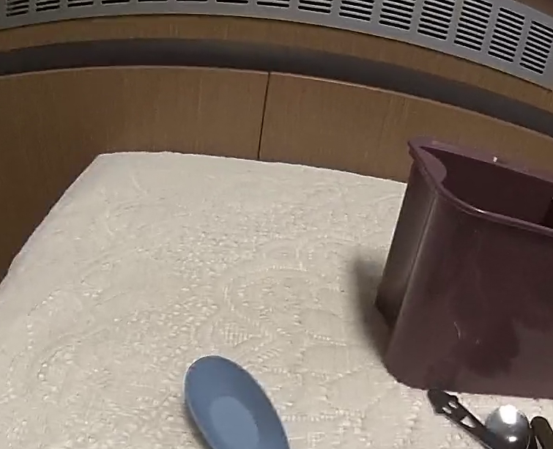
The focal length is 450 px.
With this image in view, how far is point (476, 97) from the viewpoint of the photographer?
0.43 meters

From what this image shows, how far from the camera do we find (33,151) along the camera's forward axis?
1.517 ft

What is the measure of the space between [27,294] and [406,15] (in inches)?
15.40

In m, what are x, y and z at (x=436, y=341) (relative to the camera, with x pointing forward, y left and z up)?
(0.200, -0.076, -0.054)

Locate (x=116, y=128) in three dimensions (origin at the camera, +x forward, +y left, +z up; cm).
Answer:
(45.3, 16.8, 10.9)

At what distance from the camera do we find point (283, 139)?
461 mm

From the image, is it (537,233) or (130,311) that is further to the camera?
(130,311)

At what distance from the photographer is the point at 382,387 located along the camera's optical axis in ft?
0.70

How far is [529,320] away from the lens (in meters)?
0.19

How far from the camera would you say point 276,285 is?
0.28 meters

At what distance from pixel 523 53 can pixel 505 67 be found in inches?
1.05

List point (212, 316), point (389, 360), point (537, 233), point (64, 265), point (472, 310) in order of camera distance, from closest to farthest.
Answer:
1. point (537, 233)
2. point (472, 310)
3. point (389, 360)
4. point (212, 316)
5. point (64, 265)

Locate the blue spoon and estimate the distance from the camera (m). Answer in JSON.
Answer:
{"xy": [239, 419], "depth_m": 0.170}

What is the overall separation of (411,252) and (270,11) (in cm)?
28.9

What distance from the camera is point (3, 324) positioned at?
221mm

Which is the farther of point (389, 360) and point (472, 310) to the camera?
point (389, 360)

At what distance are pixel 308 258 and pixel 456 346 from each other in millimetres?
130

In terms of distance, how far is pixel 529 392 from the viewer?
213mm
